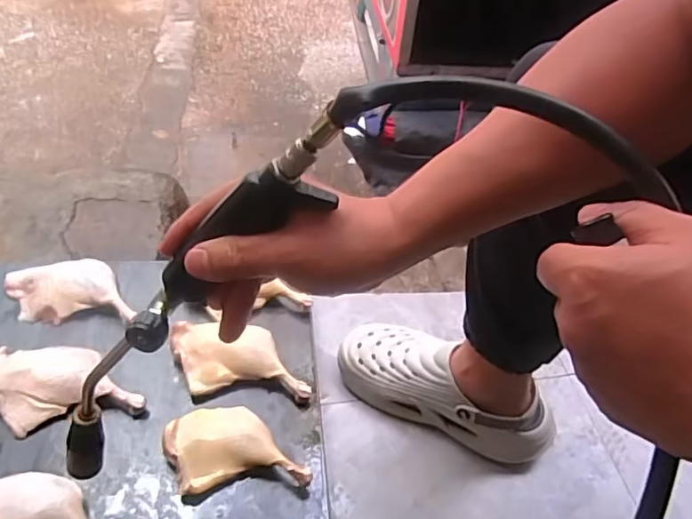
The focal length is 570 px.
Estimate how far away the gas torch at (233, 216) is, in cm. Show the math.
Endpoints: (342, 126), (68, 435)
True size ≈ 27.2 cm
Size in pixels = √((342 − 68)² + (435 − 126)²) = 413 px
Depth = focal length × true size / size in pixels = 570 × 27.2 / 413 = 37.5 cm
